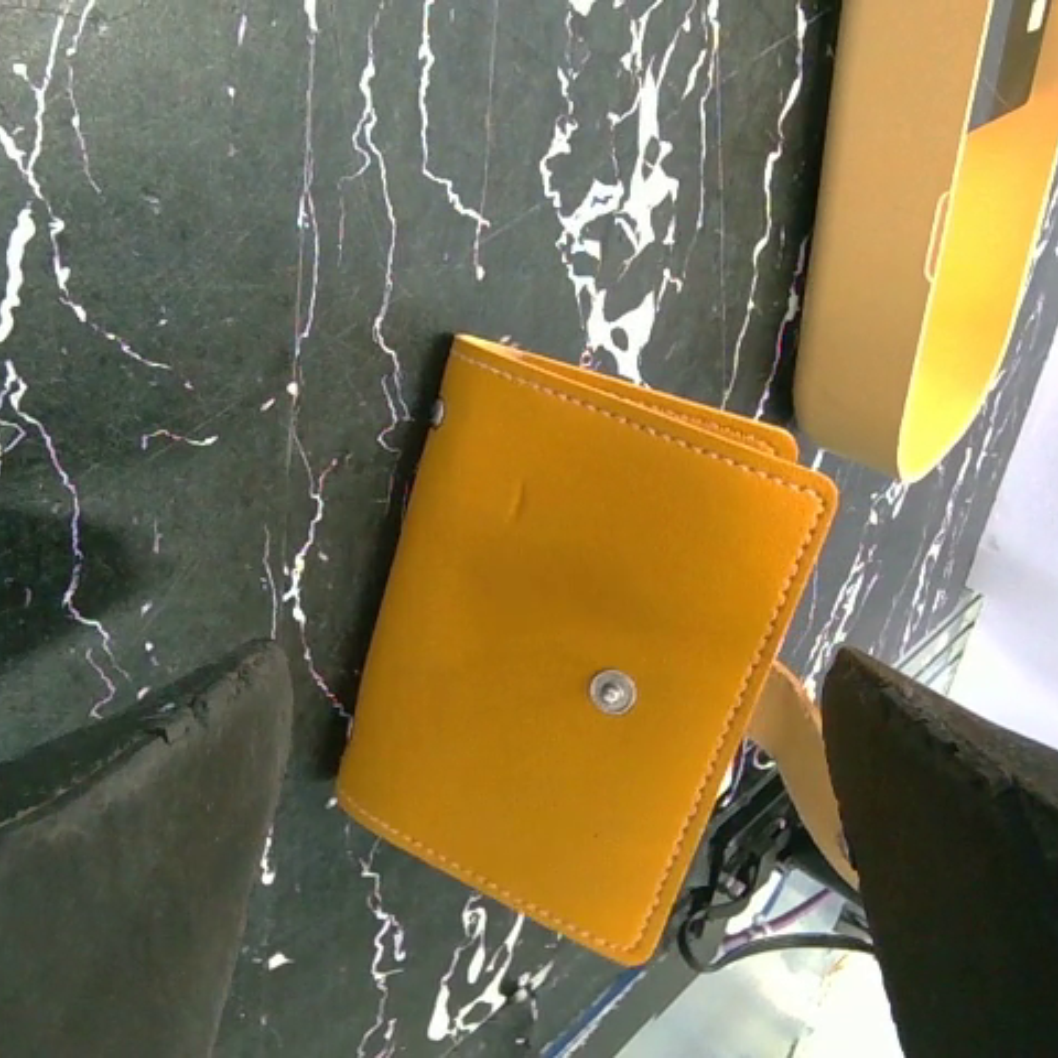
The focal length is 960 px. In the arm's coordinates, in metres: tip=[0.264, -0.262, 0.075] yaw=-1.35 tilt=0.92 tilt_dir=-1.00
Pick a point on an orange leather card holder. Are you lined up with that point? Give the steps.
Orange leather card holder: pixel (620, 512)
Going straight down, the gripper lands at: (307, 518)
Offset right in the image ≈ 0.036 m
Offset up in the image ≈ 0.003 m
Image right, in the arm's axes = (cos(yaw), sin(yaw)) = (cos(-1.35), sin(-1.35)) = (0.219, -0.976)
Image up, in the arm's axes = (-sin(yaw), cos(yaw)) = (0.976, 0.219)
Move = offset right × image right + offset up × image up = 0.036 × (0.219, -0.976) + 0.003 × (0.976, 0.219) = (0.011, -0.034) m
Target = tip + move = (0.264, -0.262) + (0.011, -0.034) = (0.275, -0.296) m
Distance to move = √(0.011² + (-0.034)²) = 0.036 m
Lined up (within 0.02 m)? 0.036 ≥ 0.02, so no
